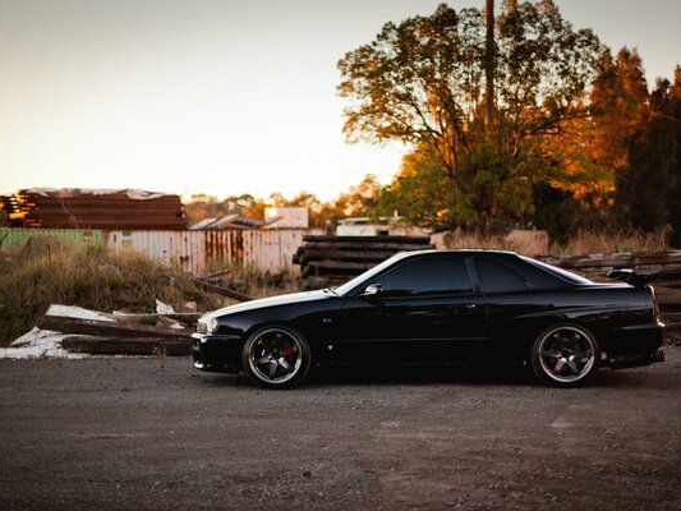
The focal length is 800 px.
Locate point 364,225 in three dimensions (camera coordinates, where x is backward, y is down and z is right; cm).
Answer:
(-5963, -224, 181)

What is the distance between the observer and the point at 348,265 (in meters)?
19.5

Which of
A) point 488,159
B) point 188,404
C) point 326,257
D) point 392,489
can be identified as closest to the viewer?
point 392,489

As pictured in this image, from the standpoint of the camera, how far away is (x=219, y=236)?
42.3m

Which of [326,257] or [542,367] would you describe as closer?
[542,367]

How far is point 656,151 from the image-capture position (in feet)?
129

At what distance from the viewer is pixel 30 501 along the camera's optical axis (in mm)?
4651

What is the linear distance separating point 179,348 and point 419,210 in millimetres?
21724

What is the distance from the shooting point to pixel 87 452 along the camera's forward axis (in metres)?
5.80

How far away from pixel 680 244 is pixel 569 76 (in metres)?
8.85

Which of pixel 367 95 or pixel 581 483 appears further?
pixel 367 95

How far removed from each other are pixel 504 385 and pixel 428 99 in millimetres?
25001

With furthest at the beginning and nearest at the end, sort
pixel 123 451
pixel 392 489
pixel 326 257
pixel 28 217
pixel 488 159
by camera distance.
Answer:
pixel 28 217, pixel 488 159, pixel 326 257, pixel 123 451, pixel 392 489

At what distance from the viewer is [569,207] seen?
39920mm

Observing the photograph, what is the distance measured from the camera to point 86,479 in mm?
5097

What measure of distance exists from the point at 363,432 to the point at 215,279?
1529 cm

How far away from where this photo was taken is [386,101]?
32.9 metres

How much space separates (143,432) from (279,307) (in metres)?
2.54

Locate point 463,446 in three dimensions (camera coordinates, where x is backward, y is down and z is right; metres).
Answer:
(-5.89, 1.41, 0.91)

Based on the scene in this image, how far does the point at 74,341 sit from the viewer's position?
1208 cm

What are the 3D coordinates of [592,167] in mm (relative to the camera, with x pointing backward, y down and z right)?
(-33094, -3645, 10482)

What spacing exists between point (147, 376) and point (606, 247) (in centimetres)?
1330

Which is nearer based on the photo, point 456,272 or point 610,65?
point 456,272
